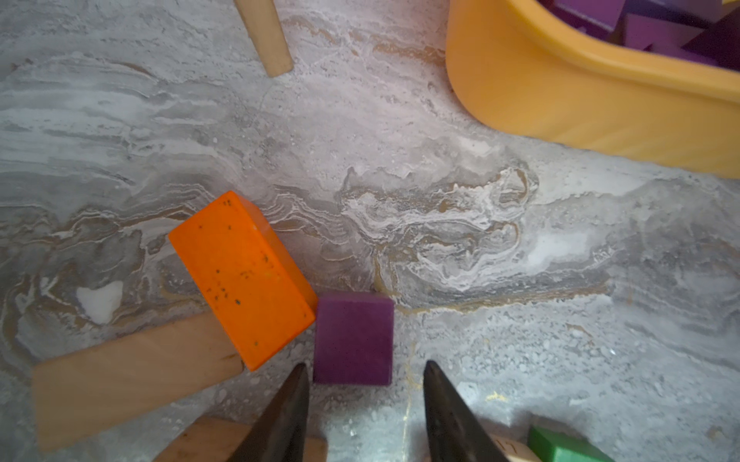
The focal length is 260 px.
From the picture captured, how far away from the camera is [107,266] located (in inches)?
4.91

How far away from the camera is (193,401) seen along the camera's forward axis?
0.386 ft

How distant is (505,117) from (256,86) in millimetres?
128

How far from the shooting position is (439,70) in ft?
0.476

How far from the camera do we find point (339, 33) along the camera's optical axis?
14.6 cm

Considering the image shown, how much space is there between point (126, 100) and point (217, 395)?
14.8 cm

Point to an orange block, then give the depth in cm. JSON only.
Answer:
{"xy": [241, 275], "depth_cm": 9.8}

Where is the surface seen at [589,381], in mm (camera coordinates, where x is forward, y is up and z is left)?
(125, -70, -107)

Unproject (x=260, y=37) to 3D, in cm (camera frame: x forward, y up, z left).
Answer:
(11.6, 8.0, 4.8)

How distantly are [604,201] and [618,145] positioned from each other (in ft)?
0.097

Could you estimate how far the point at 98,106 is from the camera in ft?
0.446

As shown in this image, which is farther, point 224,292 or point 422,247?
point 422,247

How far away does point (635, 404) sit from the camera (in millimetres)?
124

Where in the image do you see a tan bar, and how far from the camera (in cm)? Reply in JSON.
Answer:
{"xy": [132, 371], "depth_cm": 10.3}

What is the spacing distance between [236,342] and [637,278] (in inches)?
7.51

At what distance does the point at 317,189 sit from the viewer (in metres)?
0.134

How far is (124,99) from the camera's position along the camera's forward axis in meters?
0.137

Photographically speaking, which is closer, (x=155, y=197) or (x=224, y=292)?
(x=224, y=292)

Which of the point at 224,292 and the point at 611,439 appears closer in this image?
the point at 224,292
